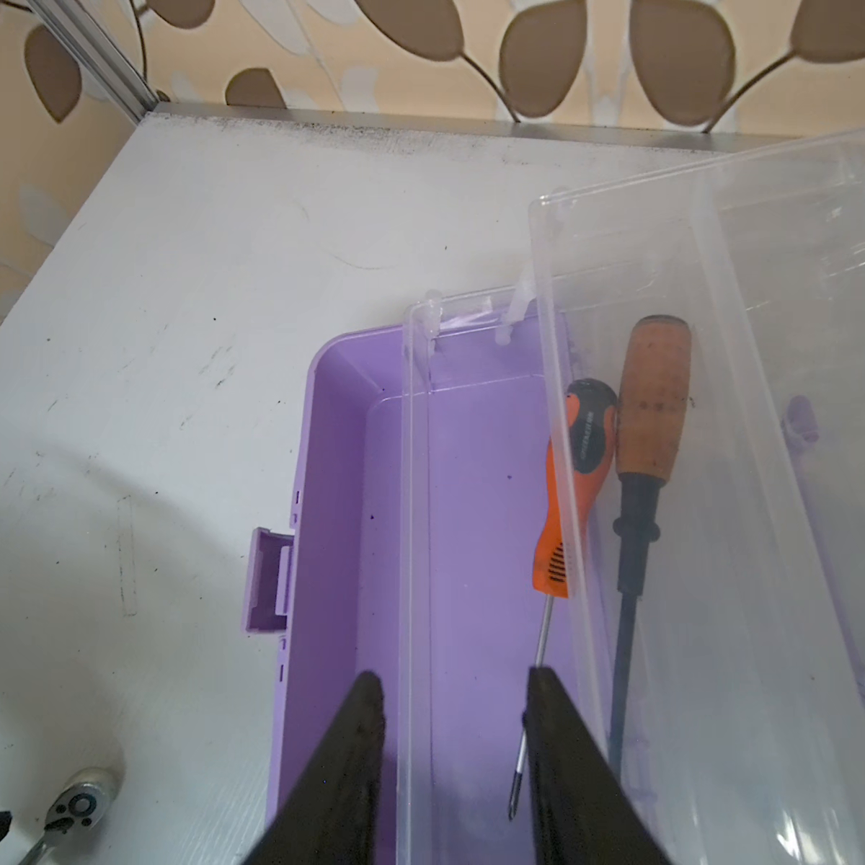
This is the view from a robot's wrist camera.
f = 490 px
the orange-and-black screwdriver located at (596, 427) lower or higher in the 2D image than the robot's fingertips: higher
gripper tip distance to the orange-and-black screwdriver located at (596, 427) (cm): 12.2
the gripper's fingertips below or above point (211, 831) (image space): above
